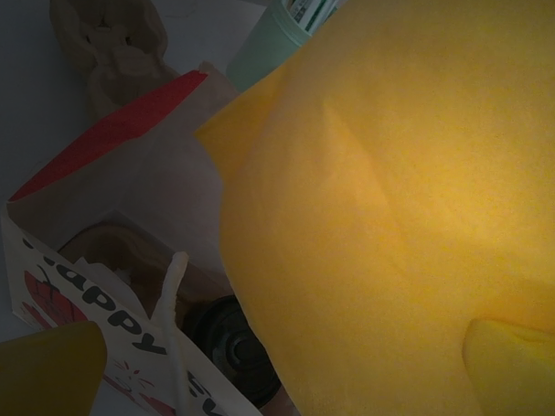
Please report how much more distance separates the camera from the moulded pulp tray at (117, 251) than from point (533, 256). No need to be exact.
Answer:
About 0.26m.
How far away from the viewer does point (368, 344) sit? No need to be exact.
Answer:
About 0.12m.
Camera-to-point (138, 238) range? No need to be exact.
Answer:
About 0.35m.
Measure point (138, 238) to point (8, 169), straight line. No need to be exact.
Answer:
About 0.14m.
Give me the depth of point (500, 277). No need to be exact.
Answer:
About 0.09m.
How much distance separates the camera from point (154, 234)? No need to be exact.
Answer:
About 0.34m.
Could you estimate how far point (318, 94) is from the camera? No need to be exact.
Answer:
About 0.12m.
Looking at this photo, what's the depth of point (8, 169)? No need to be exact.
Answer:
About 0.35m.
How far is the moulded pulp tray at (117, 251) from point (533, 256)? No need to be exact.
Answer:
About 0.34m.
